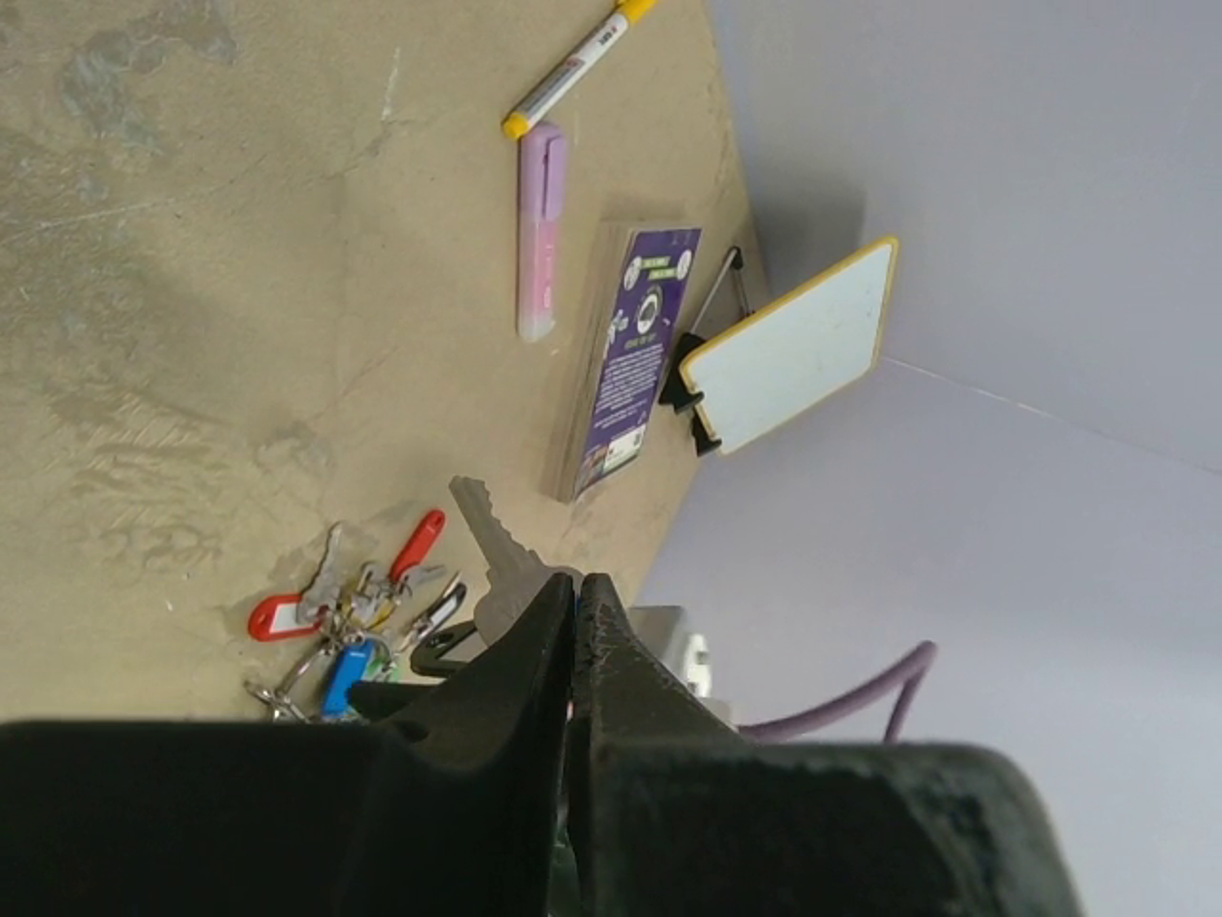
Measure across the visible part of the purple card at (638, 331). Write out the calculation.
Physical size: about 19.3 cm
Edge pixels: (598, 479), (667, 229)
Apparent size = sqrt((667 - 598)^2 + (479 - 229)^2) = 259 px
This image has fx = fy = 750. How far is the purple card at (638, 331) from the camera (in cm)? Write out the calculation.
Depth = focal length * physical size / apparent size = 750 * 19.3 / 259 = 55.9 cm
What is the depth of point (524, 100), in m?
0.35
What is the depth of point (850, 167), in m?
0.59
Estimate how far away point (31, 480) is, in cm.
22.5
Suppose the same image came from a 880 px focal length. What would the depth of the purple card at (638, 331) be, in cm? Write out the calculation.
Depth = focal length * physical size / apparent size = 880 * 19.3 / 259 = 65.6 cm
